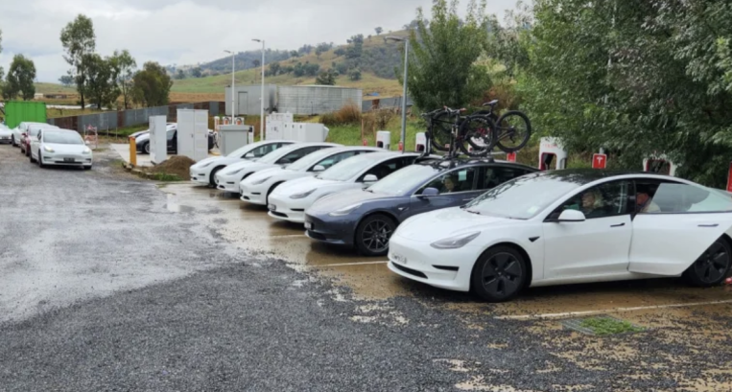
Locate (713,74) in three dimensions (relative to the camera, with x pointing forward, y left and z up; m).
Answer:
(8.05, -4.32, 1.52)

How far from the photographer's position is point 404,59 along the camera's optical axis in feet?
69.0

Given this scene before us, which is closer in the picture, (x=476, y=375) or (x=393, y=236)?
(x=476, y=375)

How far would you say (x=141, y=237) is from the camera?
10.4 m

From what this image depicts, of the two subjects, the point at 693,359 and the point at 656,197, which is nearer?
the point at 693,359

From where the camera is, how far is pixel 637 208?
7.55 metres

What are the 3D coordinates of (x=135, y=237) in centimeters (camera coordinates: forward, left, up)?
(1034, 381, -68)

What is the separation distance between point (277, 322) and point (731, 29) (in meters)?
6.55

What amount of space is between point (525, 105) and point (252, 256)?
6578 millimetres

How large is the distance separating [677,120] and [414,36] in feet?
41.8

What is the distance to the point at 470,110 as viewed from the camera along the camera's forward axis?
21799 millimetres

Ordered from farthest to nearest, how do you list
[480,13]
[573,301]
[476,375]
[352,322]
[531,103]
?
1. [480,13]
2. [531,103]
3. [573,301]
4. [352,322]
5. [476,375]

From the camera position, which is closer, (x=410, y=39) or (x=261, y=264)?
(x=261, y=264)

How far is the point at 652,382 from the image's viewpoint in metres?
4.73

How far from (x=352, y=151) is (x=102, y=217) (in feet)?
17.7

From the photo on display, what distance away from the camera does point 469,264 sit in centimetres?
673

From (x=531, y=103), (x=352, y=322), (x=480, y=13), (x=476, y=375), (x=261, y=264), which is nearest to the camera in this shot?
(x=476, y=375)

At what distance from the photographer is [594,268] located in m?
7.24

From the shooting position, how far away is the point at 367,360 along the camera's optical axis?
4976 millimetres

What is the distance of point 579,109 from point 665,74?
65.2 inches

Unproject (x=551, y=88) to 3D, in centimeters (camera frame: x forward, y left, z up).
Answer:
(1107, -320, 186)

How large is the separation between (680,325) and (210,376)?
450cm

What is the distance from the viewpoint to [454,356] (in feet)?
17.0
